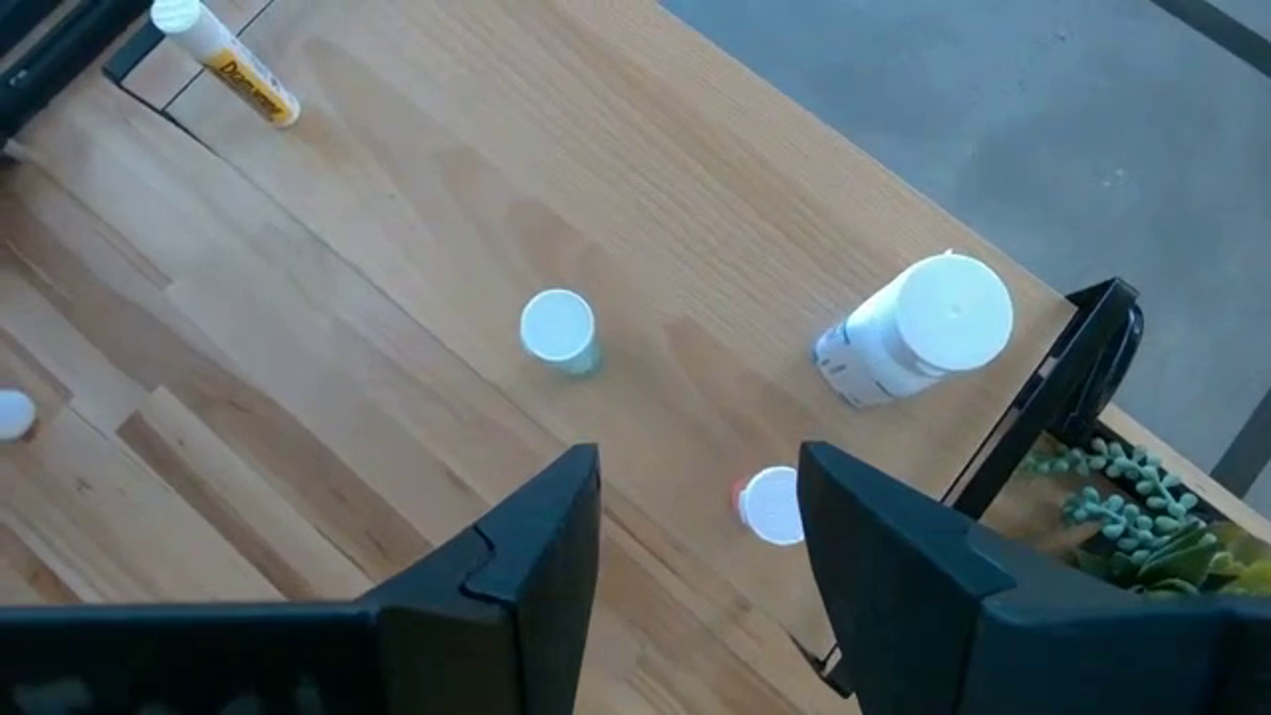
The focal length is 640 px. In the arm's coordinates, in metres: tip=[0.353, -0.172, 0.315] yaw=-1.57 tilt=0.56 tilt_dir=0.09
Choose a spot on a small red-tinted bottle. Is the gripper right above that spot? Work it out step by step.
Small red-tinted bottle: at (769, 507)
Spot straight below the gripper: (695, 480)
Offset right in the image ~ 0.024 m
Offset up in the image ~ -0.010 m
Image right, in the arm's axes = (cos(yaw), sin(yaw)) = (cos(-1.57), sin(-1.57)) = (0.001, -1.000)
Image up, in the arm's axes = (-sin(yaw), cos(yaw)) = (1.000, 0.001)
Move = offset right * image right + offset up * image up = 0.024 * (0.001, -1.000) + (-0.010) * (1.000, 0.001) = (-0.010, -0.024) m
Goal = tip + move = (0.353, -0.172) + (-0.010, -0.024) = (0.343, -0.196) m
Distance to move = sqrt((-0.010)**2 + (-0.024)**2) = 0.026 m
Lined up (within 0.02 m)? 0.026 >= 0.02, so no
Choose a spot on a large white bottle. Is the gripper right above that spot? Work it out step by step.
Large white bottle: at (918, 330)
Spot straight below the gripper: (695, 480)
Offset right in the image ~ 0.071 m
Offset up in the image ~ 0.047 m
Image right, in the arm's axes = (cos(yaw), sin(yaw)) = (cos(-1.57), sin(-1.57)) = (0.001, -1.000)
Image up, in the arm's axes = (-sin(yaw), cos(yaw)) = (1.000, 0.001)
Move = offset right * image right + offset up * image up = 0.071 * (0.001, -1.000) + 0.047 * (1.000, 0.001) = (0.047, -0.071) m
Goal = tip + move = (0.353, -0.172) + (0.047, -0.071) = (0.400, -0.243) m
Distance to move = sqrt(0.047**2 + (-0.071)**2) = 0.085 m
Lined up (within 0.02 m)? 0.085 >= 0.02, so no
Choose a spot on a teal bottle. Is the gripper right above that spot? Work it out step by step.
Teal bottle: at (561, 330)
Spot straight below the gripper: (695, 480)
Offset right in the image ~ -0.048 m
Offset up in the image ~ 0.051 m
Image right, in the arm's axes = (cos(yaw), sin(yaw)) = (cos(-1.57), sin(-1.57)) = (0.001, -1.000)
Image up, in the arm's axes = (-sin(yaw), cos(yaw)) = (1.000, 0.001)
Move = offset right * image right + offset up * image up = -0.048 * (0.001, -1.000) + 0.051 * (1.000, 0.001) = (0.051, 0.048) m
Goal = tip + move = (0.353, -0.172) + (0.051, 0.048) = (0.404, -0.124) m
Distance to move = sqrt(0.051**2 + 0.048**2) = 0.070 m
Lined up (within 0.02 m)? 0.070 >= 0.02, so no
